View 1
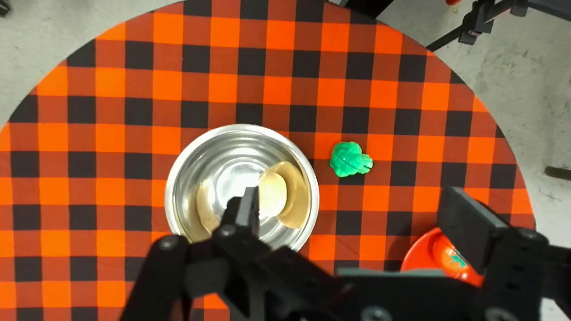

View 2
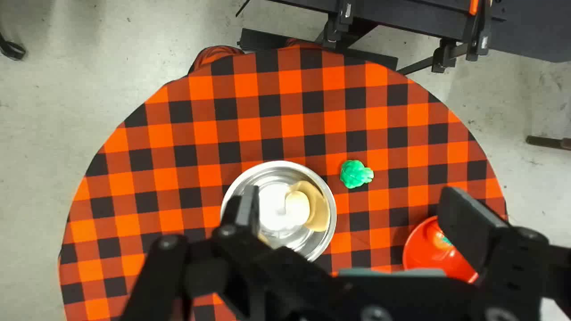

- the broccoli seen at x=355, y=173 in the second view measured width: 6.2 cm
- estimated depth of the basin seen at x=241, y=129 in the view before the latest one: 43.0 cm
